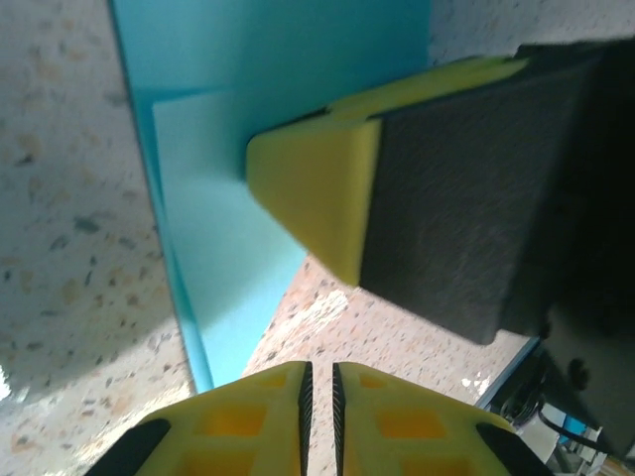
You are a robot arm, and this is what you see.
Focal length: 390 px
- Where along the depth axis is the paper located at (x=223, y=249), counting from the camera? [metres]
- 0.104 m
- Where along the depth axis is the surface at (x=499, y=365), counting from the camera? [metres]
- 0.328 m
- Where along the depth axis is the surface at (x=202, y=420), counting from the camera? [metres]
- 0.064 m
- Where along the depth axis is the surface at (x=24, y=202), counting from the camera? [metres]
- 0.071 m
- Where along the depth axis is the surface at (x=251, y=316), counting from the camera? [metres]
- 0.119 m
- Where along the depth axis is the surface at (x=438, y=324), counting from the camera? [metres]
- 0.084 m
